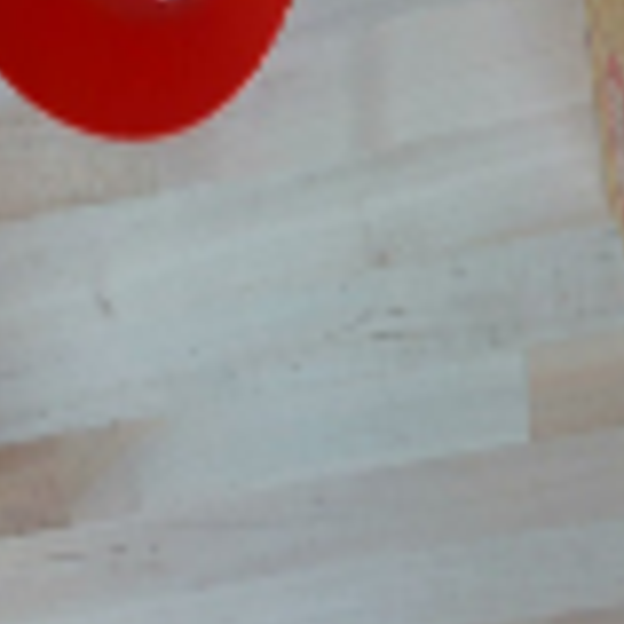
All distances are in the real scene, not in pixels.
the point at (185, 82) ↔ the point at (469, 122) distance ... 10 centimeters.
the point at (469, 122) observed depth ... 35 centimeters.
foreground pick, the point at (185, 82) vs the point at (430, 312) ... The point at (185, 82).
distance from the point at (106, 169) to the point at (217, 296) ... 6 centimeters.
depth reading for the point at (51, 264) ... 38 centimeters.
